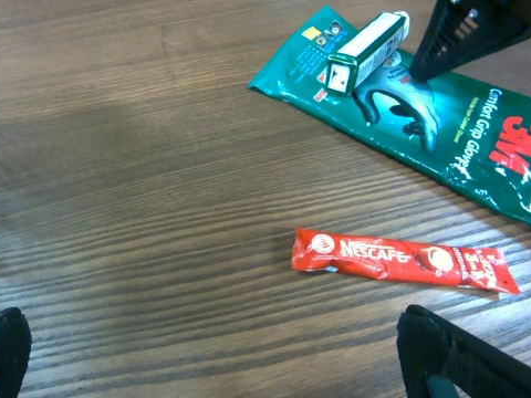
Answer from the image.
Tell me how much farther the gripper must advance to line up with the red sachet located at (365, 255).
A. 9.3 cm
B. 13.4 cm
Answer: B
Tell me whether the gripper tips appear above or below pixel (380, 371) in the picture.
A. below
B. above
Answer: B
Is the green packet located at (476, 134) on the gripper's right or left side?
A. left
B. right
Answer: B
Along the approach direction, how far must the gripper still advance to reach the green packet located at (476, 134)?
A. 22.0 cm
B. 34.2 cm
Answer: A
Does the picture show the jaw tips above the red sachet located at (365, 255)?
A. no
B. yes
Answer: A
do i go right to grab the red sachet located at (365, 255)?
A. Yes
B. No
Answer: A
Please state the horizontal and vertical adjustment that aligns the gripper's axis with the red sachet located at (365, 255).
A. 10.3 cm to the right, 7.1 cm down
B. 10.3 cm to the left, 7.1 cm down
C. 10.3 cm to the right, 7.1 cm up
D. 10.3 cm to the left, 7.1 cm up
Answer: A
